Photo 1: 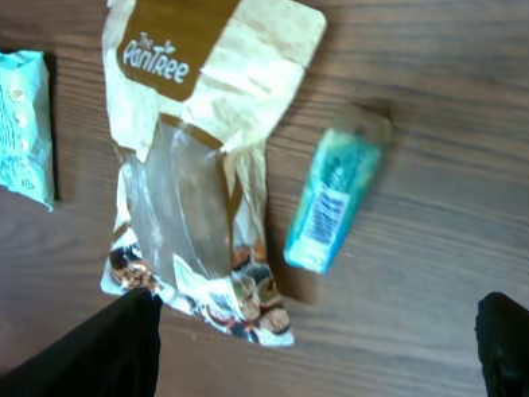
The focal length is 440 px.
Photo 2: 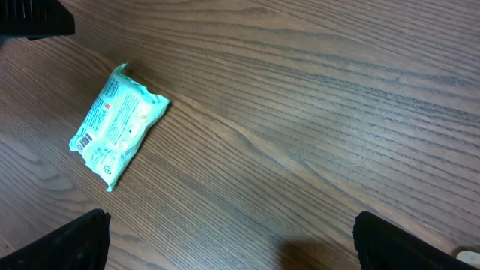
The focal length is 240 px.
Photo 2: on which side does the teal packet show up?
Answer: left
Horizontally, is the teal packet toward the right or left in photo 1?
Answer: right
